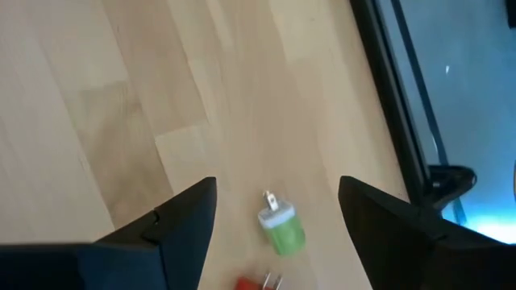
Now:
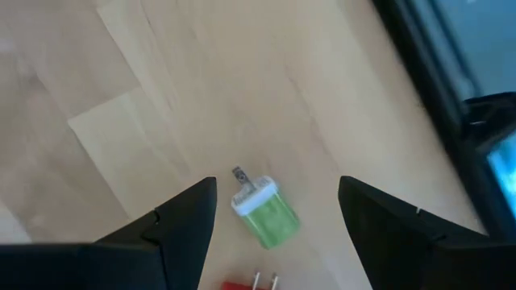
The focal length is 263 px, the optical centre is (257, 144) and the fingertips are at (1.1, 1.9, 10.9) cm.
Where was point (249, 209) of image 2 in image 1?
[273, 225]
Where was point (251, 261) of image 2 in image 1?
[264, 264]
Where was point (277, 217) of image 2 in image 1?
[291, 233]
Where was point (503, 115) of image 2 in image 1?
[454, 182]
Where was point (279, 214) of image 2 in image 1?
[292, 231]
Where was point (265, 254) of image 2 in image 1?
[277, 260]
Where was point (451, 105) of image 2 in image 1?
[418, 166]
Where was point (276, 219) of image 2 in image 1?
[290, 234]
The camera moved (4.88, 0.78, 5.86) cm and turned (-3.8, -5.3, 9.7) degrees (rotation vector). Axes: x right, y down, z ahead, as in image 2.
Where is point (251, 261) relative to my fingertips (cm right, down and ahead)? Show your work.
In image 1: (264, 264)
Lens distortion: small
With the camera's turn undone = (264, 264) rotated by (3.8, 5.3, -9.7) degrees = (306, 240)
Shift in x = 306 − 251 = 55 px
Pixels from centre = 306 − 257 = 49 px
Depth = (focal length × move right − pixels from centre × move ahead) ÷ shift = (263 × 4.88 − 49 × 5.86) ÷ 55 = (1283.44 − 287.14) ÷ 55 = 996.3 ÷ 55 = 18.1 cm
Right of the camera = (x − centre x) × depth ÷ focal length = (251 − 257) × 18.1 ÷ 263 = -0.4 cm
Down from the camera = (y − centre y) × depth ÷ focal length = (261 − 144) × 18.1 ÷ 263 = 8.1 cm
From the fingertips = (right, down, depth) − fingertips = (-0.4, 8.1, 18.1) − (1.1, 1.9, 10.9) = (-1.5, 6.2, 7.2) cm
Between the fingers? no
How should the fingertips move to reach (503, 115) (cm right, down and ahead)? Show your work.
In image 1: (454, 182)
Lens distortion: small, but the shift is too small to rely on once the turn is undone
Depth ≈ 21.2 cm
Right of the camera ≈ 20.1 cm
Down from the camera ≈ -2.3 cm
From the fingertips = (right, down, depth) − fingertips = (20.1, -2.3, 21.2) − (1.1, 1.9, 10.9) = (19.0, -4.2, 10.3) cm
Between the fingers? no
